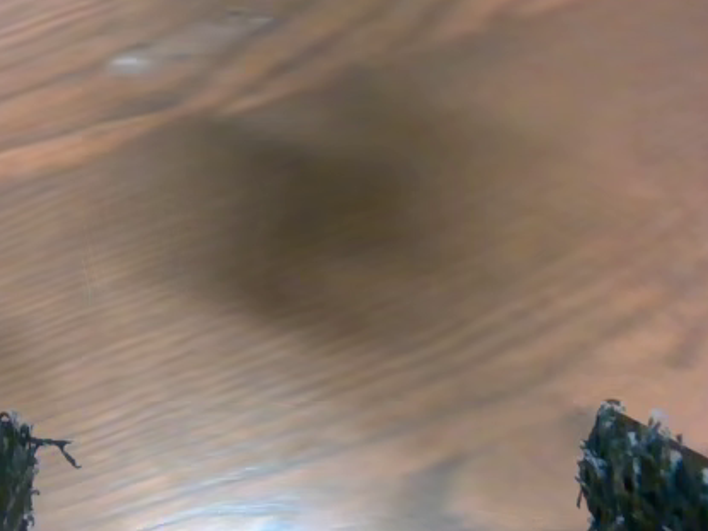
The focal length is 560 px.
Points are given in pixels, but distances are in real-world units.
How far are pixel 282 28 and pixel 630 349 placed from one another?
8.62 inches

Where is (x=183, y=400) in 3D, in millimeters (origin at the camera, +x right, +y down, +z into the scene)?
(-73, 58, 230)

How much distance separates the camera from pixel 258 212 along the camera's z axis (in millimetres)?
252

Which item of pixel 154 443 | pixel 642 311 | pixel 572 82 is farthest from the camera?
pixel 572 82

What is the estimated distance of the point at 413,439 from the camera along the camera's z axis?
0.766 feet

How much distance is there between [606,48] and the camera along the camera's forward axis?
0.283 metres

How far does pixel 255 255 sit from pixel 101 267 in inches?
2.77

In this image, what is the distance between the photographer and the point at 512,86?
275 mm

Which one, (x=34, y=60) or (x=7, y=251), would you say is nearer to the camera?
(x=7, y=251)

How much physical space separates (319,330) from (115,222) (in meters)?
0.107

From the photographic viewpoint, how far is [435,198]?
0.259m

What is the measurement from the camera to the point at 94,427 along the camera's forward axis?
8.87 inches

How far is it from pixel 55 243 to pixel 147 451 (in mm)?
104

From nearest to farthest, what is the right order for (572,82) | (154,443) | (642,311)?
(154,443) < (642,311) < (572,82)

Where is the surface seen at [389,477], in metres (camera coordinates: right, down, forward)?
(0.014, 0.087, 0.229)

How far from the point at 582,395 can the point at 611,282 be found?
51 mm

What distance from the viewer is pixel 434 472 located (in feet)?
0.758

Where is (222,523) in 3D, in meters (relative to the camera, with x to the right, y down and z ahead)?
(-0.054, 0.105, 0.220)

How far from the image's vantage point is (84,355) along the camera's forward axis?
23.2cm

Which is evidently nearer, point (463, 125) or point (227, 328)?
point (227, 328)

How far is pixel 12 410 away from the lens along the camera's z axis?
224 millimetres

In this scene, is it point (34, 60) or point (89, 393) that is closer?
point (89, 393)

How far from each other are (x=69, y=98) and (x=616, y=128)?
0.264 m
